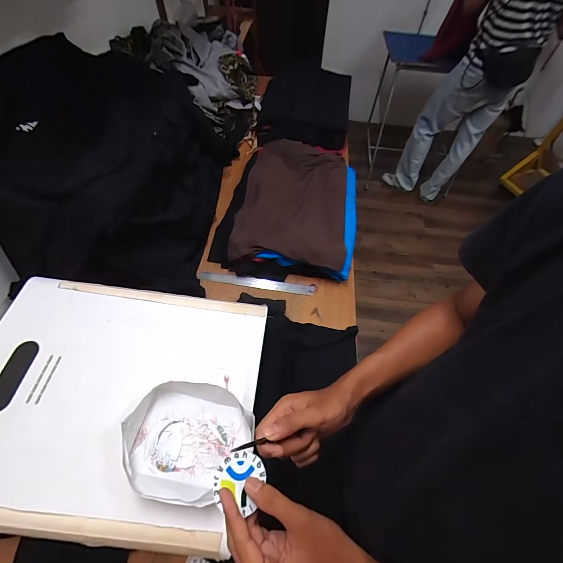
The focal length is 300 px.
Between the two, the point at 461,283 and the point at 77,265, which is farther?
the point at 461,283

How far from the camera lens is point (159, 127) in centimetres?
73.9

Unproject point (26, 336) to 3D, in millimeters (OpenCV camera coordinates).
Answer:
(-474, 101, 557)

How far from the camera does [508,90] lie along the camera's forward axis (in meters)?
1.652

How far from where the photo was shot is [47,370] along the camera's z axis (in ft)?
1.740

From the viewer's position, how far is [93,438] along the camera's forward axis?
1.592ft

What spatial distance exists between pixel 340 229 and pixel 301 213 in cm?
13.3

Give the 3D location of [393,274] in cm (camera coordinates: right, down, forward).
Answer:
(69.2, -4.5, 185.9)

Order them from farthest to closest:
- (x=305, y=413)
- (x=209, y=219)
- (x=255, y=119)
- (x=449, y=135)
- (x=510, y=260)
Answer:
(x=449, y=135) → (x=255, y=119) → (x=209, y=219) → (x=305, y=413) → (x=510, y=260)

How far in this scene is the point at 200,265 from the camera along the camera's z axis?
87.8 cm

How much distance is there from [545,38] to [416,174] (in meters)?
0.903

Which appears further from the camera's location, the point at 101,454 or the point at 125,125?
the point at 125,125

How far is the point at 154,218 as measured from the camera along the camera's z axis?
2.334 feet

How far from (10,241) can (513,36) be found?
2150 mm

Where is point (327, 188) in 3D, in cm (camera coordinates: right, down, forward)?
(15.6, -31.3, 101.2)

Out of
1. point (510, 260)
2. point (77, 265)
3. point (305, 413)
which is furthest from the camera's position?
point (77, 265)

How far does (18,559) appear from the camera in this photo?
48.8cm

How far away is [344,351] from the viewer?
0.732 metres

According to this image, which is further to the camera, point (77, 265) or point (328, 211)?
point (328, 211)

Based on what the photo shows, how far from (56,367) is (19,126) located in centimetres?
50.3

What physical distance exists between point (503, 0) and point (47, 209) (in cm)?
208.7

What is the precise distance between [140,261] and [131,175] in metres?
0.194

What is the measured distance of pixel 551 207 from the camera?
0.855 feet
